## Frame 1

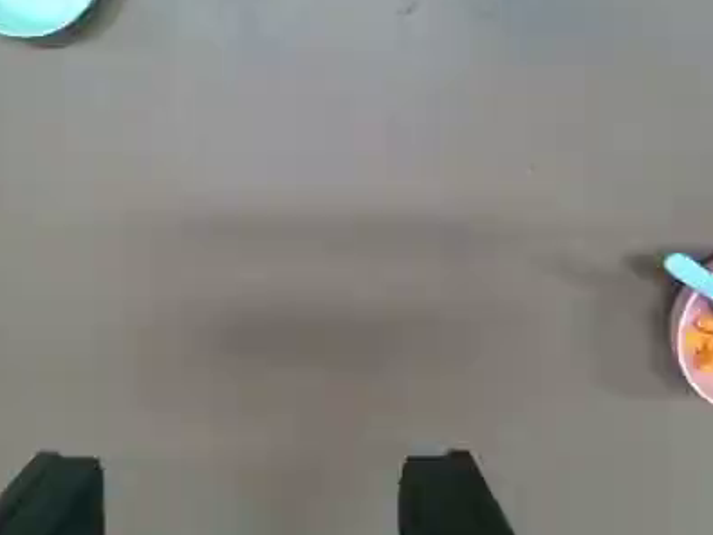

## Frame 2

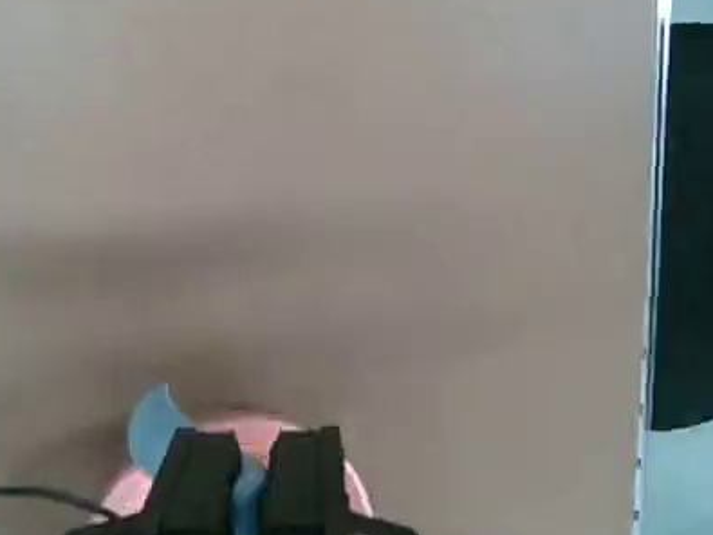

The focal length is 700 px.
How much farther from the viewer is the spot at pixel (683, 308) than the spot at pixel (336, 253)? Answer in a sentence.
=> The difference in camera distance, the spot at pixel (683, 308) minus the spot at pixel (336, 253), is 537 mm.
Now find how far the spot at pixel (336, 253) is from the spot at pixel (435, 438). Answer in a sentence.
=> The distance of the spot at pixel (435, 438) from the spot at pixel (336, 253) is about 132 mm.
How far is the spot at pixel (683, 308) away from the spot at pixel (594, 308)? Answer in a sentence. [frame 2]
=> The segment joining the spot at pixel (683, 308) and the spot at pixel (594, 308) has a length of 522 mm.
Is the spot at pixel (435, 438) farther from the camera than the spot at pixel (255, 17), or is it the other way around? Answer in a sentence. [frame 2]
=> Of the spot at pixel (435, 438) and the spot at pixel (255, 17), the more remote from the camera is the spot at pixel (435, 438).
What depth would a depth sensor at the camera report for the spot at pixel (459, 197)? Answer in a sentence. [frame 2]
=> The picture puts the spot at pixel (459, 197) at a depth of 401 mm.
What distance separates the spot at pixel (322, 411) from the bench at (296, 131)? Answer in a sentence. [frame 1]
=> The distance of the spot at pixel (322, 411) from the bench at (296, 131) is about 243 mm.
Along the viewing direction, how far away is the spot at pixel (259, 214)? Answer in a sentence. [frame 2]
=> The depth at the spot at pixel (259, 214) is 352 mm.
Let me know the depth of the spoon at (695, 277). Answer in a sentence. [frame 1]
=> Looking through the camera, the spoon at (695, 277) is about 552 mm away.
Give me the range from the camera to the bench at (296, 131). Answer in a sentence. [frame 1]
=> The estimated depth of the bench at (296, 131) from the camera is 550 mm.
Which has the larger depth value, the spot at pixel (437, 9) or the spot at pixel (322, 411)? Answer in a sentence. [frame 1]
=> Of the spot at pixel (437, 9) and the spot at pixel (322, 411), the one with the larger depth is the spot at pixel (322, 411).
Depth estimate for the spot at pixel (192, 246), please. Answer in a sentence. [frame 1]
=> In camera coordinates, the spot at pixel (192, 246) has a depth of 569 mm.
